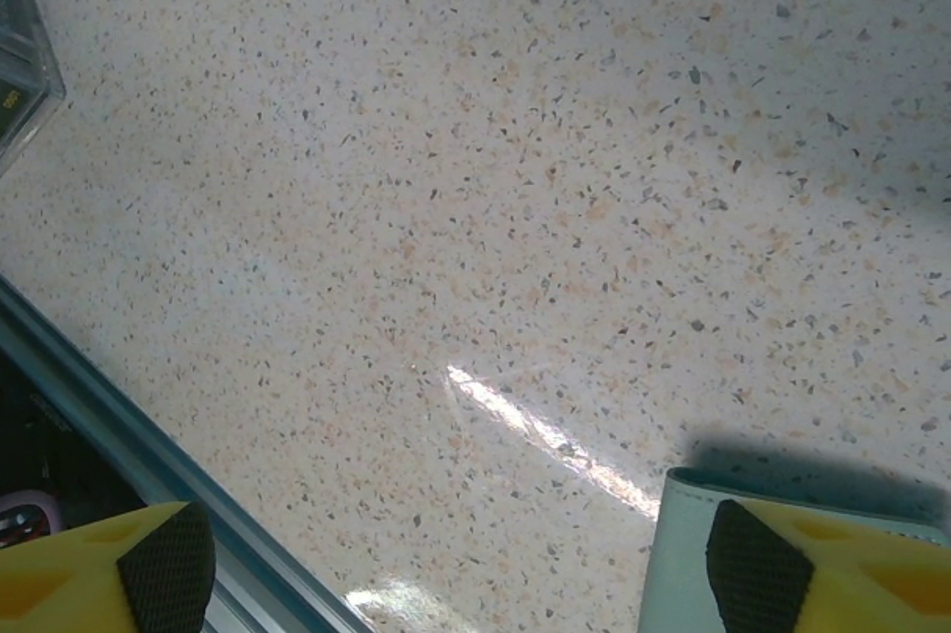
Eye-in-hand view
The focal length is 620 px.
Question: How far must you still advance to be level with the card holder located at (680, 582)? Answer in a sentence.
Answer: Ignoring sideways offset, the card holder located at (680, 582) is ahead of the fingertips along the gripper's pointing direction by 5.8cm.

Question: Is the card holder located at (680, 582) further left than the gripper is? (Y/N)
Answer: N.

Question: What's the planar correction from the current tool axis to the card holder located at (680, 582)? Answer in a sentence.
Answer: In the end effector's frame, pointing the fingers straight at the card holder located at (680, 582) calls for a shift of 6.6cm to the right and 8.2cm down.

